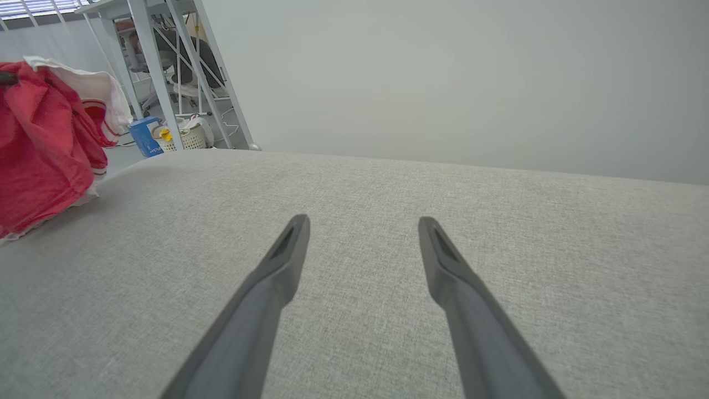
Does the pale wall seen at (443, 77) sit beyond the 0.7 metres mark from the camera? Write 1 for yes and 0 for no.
0
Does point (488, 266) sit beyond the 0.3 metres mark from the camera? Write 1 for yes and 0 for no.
0
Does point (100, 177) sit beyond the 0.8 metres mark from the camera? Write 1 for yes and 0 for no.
0
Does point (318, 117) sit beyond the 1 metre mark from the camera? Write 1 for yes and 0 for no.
0
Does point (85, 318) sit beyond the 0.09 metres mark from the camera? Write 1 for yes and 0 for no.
1
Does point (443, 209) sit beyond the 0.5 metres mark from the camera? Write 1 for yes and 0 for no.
0
